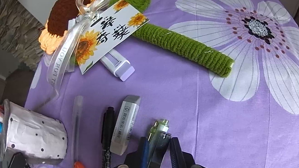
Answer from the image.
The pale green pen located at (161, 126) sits 5 inches from the camera.
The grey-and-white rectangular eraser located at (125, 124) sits 5 inches from the camera.
